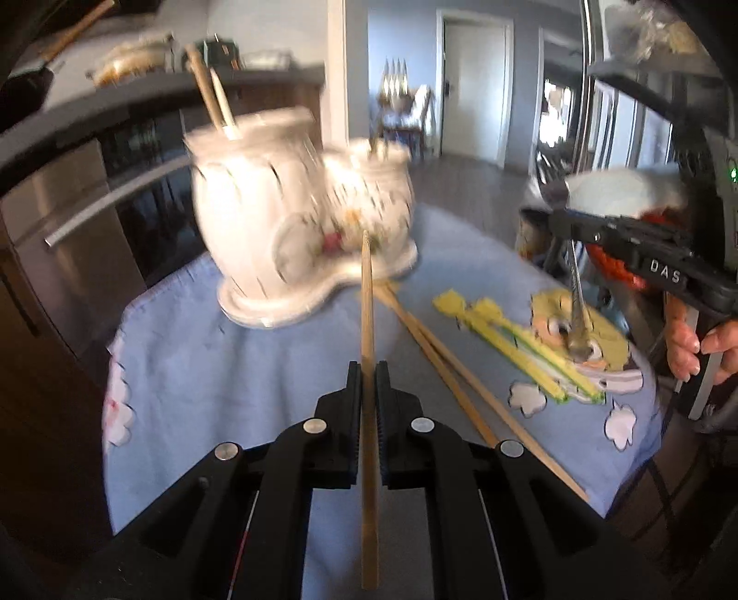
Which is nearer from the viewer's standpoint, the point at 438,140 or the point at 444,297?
the point at 444,297

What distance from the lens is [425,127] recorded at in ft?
8.430

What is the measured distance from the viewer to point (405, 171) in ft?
0.670

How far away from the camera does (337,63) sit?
741mm

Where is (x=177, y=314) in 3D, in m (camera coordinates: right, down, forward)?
(-0.169, 0.010, 0.215)

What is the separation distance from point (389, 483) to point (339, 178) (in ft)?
0.612

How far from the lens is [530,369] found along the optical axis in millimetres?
183

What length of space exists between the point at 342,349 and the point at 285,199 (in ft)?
0.359

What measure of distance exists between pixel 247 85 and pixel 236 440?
29.28 inches

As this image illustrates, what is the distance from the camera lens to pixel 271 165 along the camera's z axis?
148 mm

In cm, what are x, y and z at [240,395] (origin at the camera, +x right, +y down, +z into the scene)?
(-8.1, 6.0, 16.6)

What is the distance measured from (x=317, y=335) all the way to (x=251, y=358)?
0.174 ft

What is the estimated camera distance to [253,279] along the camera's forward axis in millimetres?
201

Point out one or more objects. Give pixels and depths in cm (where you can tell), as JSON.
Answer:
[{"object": "blue cloth", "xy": [231, 369], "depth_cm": 18.0}, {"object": "wooden chopstick", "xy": [368, 305]}, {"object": "white ceramic double-pot utensil holder", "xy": [295, 217], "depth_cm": 16.9}]

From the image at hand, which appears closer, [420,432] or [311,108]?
[420,432]

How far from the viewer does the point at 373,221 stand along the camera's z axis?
0.698 ft

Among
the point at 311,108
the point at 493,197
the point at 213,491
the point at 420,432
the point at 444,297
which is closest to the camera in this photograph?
the point at 213,491

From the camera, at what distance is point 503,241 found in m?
1.405
